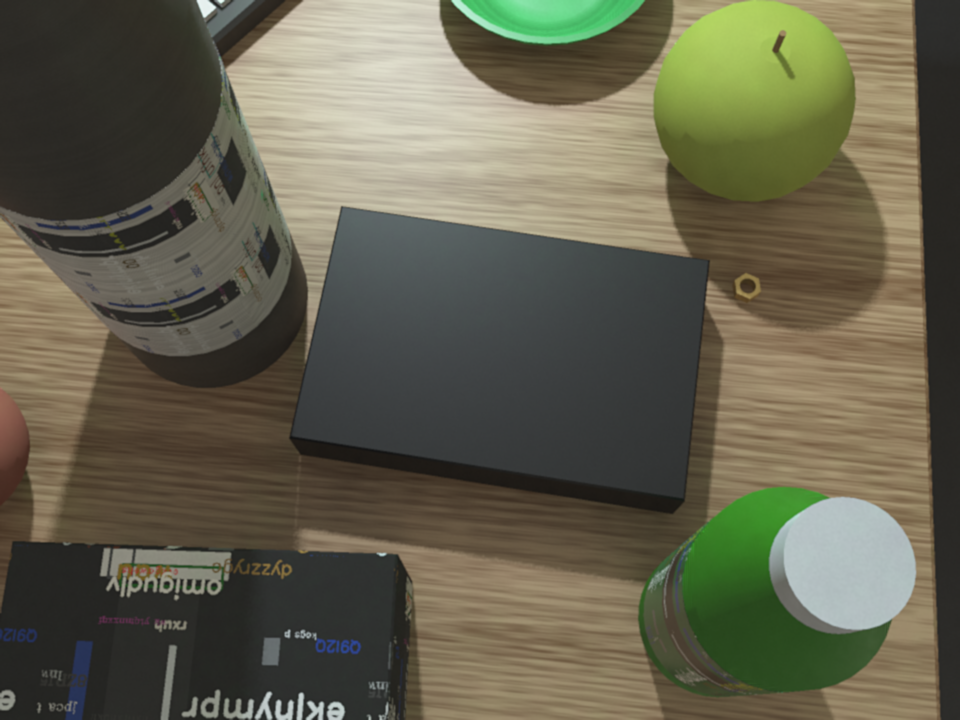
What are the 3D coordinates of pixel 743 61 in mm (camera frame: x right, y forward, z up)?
(95, 387, 107)

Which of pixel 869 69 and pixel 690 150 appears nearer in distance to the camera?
pixel 690 150

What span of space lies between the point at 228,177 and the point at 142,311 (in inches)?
2.39

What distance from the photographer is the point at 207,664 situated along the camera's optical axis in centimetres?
31.7

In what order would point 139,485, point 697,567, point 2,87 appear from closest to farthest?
point 2,87 → point 697,567 → point 139,485

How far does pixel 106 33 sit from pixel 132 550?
0.160m

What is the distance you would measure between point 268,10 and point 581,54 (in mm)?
138

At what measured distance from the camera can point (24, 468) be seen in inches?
15.34

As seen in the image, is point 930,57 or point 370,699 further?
point 930,57

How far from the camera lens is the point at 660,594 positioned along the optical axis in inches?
13.56

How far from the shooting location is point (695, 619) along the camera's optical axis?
294mm

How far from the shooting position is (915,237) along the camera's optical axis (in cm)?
44.0

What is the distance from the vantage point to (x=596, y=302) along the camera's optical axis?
403mm

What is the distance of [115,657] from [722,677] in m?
0.178

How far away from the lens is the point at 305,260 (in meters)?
0.438

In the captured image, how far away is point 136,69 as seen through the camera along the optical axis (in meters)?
0.245

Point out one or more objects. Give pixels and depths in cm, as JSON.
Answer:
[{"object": "box", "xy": [505, 360], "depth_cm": 39.5}]

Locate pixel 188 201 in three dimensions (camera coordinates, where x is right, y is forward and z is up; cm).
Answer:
(-8.0, 29.4, 4.3)
